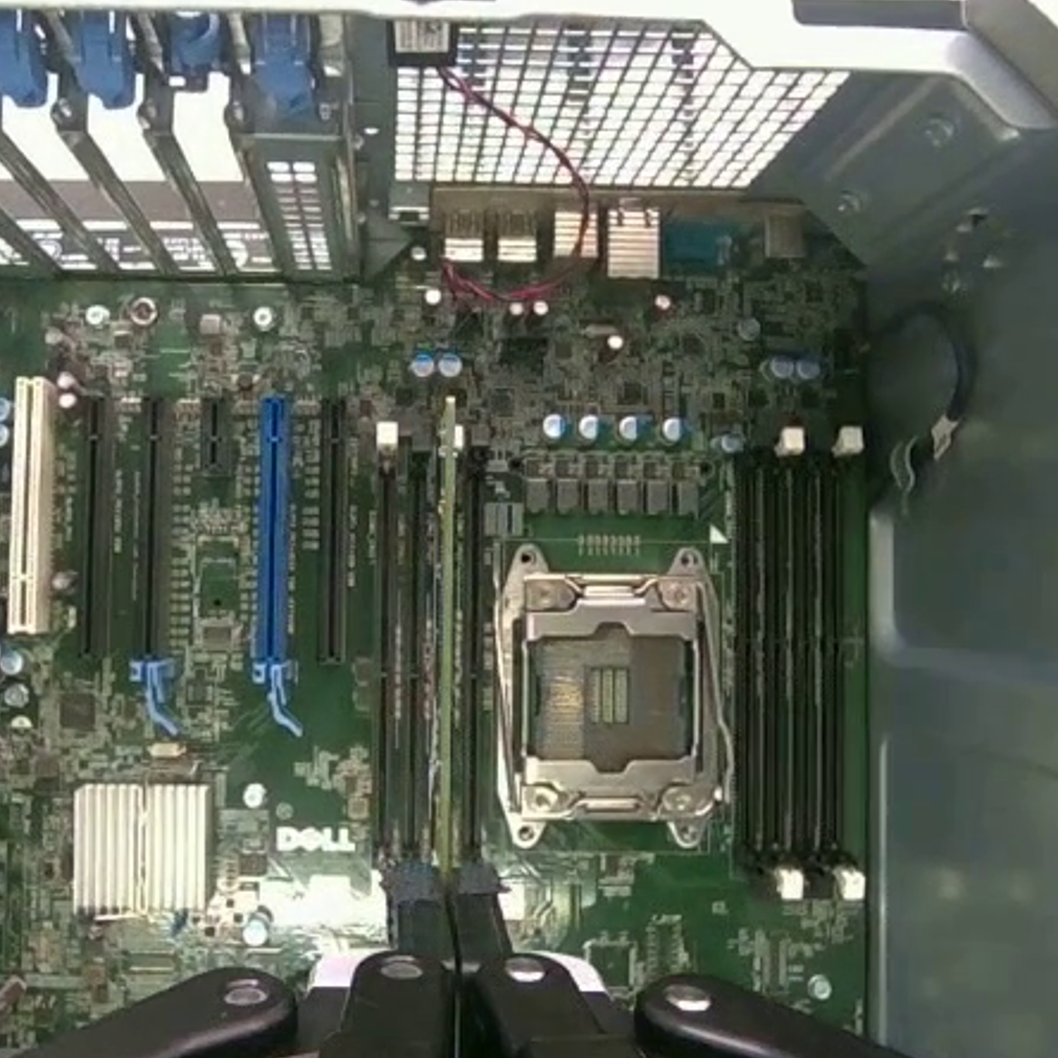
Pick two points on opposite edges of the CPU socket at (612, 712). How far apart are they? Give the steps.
Actual size ≈ 8.3 cm
Edge pixels: (610, 574), (614, 819)
Size in the image = √((614 − 610)² + (819 − 574)²) = 245 px
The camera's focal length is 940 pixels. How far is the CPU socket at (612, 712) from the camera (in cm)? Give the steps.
Depth = focal length × actual size ÷ size in the image = 940 × 8.3 ÷ 245 = 31.8 cm
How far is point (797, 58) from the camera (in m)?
0.197
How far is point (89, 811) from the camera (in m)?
0.314
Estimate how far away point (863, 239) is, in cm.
27.6
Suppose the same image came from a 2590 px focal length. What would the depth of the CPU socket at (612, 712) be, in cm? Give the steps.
Depth = focal length × actual size ÷ size in the image = 2590 × 8.3 ÷ 245 = 87.7 cm
